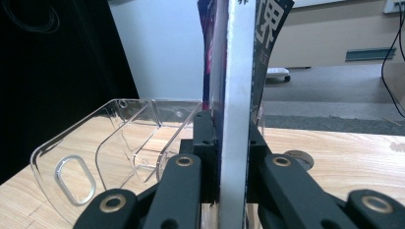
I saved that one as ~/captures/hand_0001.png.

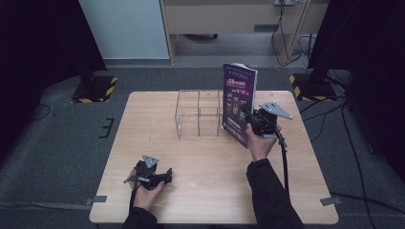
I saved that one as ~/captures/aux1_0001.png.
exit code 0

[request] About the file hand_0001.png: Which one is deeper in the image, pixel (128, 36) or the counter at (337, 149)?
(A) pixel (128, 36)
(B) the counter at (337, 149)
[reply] A
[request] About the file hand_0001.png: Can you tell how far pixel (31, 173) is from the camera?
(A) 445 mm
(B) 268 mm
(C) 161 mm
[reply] A
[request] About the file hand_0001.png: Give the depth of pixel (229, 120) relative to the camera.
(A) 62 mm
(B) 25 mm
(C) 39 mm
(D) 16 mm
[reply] A
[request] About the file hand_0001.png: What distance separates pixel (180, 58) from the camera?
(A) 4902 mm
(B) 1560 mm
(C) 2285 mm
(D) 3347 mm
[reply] B
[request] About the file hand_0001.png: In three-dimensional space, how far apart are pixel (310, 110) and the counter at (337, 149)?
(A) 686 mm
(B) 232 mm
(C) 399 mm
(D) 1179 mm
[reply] D
